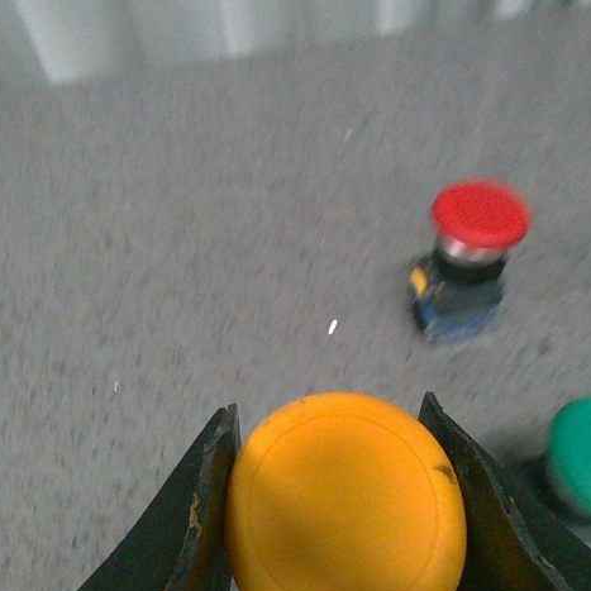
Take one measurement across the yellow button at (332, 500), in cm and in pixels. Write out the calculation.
Actual size ~ 3.5 cm
Opposite edges: (228, 500), (461, 500)
Size in the image = 461 - 228 = 233 px
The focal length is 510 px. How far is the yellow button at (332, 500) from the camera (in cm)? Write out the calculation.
Distance = focal length * actual size / size in the image = 510 * 3.5 / 233 = 7.7 cm
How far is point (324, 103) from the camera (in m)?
0.40
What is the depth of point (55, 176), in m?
0.36
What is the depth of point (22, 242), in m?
0.32
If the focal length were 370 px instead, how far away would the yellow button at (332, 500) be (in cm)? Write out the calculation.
Distance = focal length * actual size / size in the image = 370 * 3.5 / 233 = 5.6 cm
